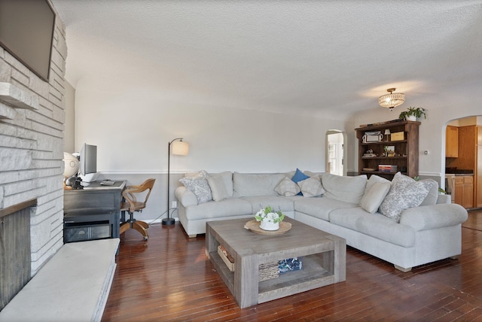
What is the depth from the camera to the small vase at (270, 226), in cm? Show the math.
Edges: (259, 225), (279, 226)
Real size parallel to the image plane ≈ 20.4 cm
Apparent size = √((279 - 259)² + (226 - 225)²) = 20 px
Focal length ≈ 230 px
Distance = focal length × real size / apparent size = 230 × 20.4 / 20 = 234.6 cm
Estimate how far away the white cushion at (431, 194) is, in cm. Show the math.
Edges: (429, 178), (429, 205)
Real size parallel to the image plane ≈ 31.0 cm
Apparent size = 205 - 178 = 27 px
Distance = focal length × real size / apparent size = 230 × 31.0 / 27 = 264.1 cm
